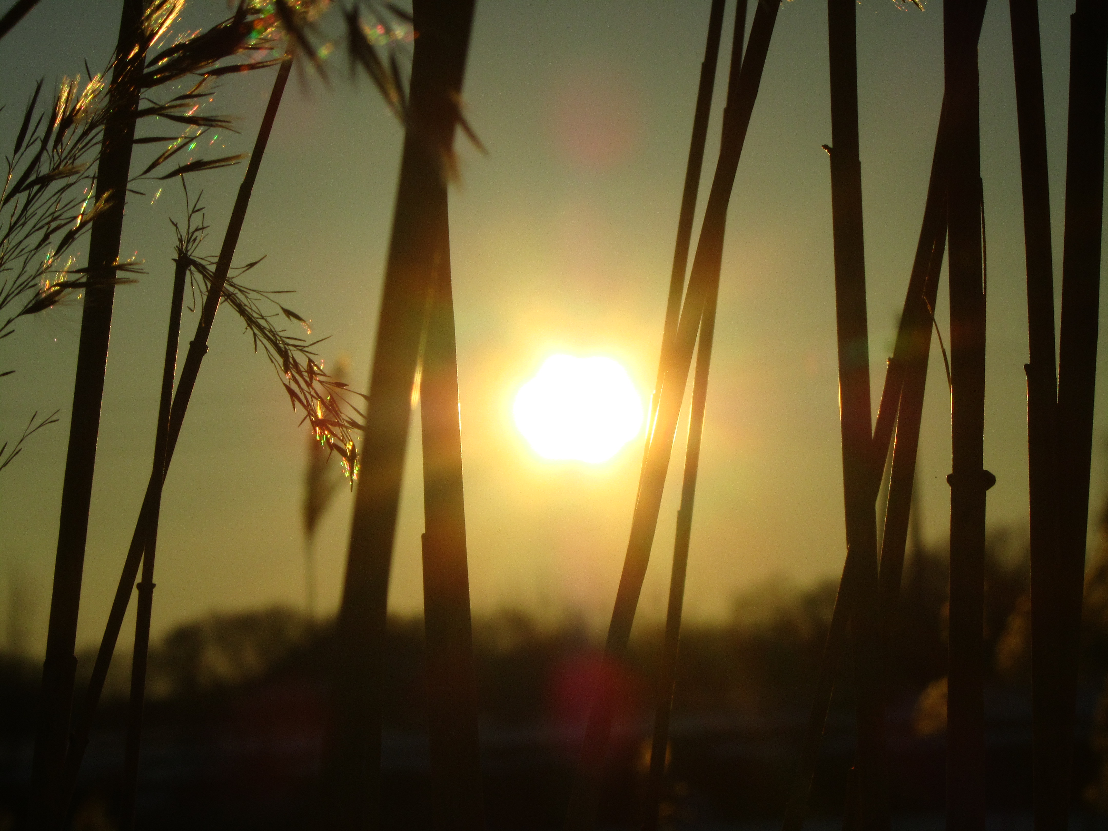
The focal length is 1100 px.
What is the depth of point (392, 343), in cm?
14.7
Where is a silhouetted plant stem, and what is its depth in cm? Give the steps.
Location: (905, 435)
Endpoints: (794, 829), (983, 9)
Size in the image = sqrt((983 - 794)**2 + (829 - 9)**2) = 841 px
Real size ~ 17.0 cm
Depth = focal length * real size / size in the image = 1100 * 17.0 / 841 = 22.2 cm
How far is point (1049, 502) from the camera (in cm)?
21.9
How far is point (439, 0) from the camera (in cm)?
15.1
